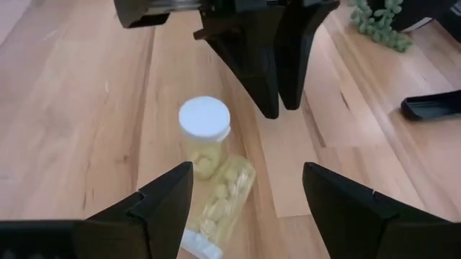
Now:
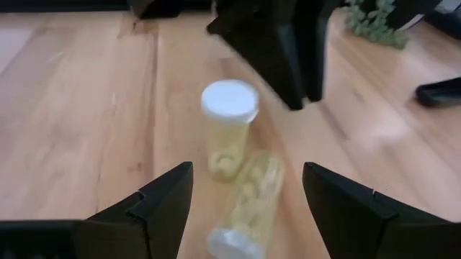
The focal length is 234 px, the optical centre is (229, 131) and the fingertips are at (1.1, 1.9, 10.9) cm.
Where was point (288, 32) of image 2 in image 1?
[267, 52]
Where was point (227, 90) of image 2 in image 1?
[203, 107]
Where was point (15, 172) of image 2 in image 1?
[13, 154]
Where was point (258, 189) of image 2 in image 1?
[228, 191]
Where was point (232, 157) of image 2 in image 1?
[210, 158]
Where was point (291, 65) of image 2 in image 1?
[268, 82]
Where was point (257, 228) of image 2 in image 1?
[221, 227]
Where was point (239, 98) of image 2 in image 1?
[213, 117]
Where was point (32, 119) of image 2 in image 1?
[28, 101]
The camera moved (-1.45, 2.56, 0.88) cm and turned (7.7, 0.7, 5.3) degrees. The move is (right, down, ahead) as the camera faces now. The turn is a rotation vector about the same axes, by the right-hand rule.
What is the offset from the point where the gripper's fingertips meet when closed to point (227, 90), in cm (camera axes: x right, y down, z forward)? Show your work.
Same point in image 1: (203, 107)
Lens distortion: small
Without the rotation = (203, 107) rotated by (-7.7, -0.7, -5.3) degrees = (200, 141)
Disparity in y = 141 − 90 = 51 px
Pixels from centre = 141 − 131 = 10 px
Depth = (focal length × move down − pixels from centre × move ahead) / disparity = (234 × 2.56 − 10 × 0.88) / 51 = (599.04 − 8.8) / 51 = 590.24 / 51 = 11.6 cm
Right of the camera = (x − centre x) × depth / focal length = (227 − 229) × 11.6 / 234 = -0.1 cm
Down from the camera = (y − centre y) × depth / focal length = (90 − 131) × 11.6 / 234 = -2.0 cm
From the fingertips = (right, down, depth) − fingertips = (-0.1, -2.0, 11.6) − (1.1, 1.9, 10.9) = (-1.2, -3.9, 0.7) cm
Would the fingertips close on that exact spot? no
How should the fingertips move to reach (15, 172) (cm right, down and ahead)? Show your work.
Same point in image 1: (13, 154)
Lens distortion: small
Without the rotation = (13, 154) rotated by (-7.7, -0.7, -5.3) degrees = (6, 208)
Disparity in y = 208 − 172 = 36 px
Pixels from centre = 208 − 131 = 77 px
Depth = (focal length × move down − pixels from centre × move ahead) / disparity = (234 × 2.56 − 77 × 0.88) / 36 = (599.04 − 67.76) / 36 = 531.28 / 36 = 14.8 cm
Right of the camera ≈ -13.7 cm
Down from the camera ≈ 2.6 cm
From the fingertips = (right, down, depth) − fingertips = (-13.7, 2.6, 14.8) − (1.1, 1.9, 10.9) = (-14.8, 0.7, 3.9) cm
Would the fingertips close on that exact spot? no
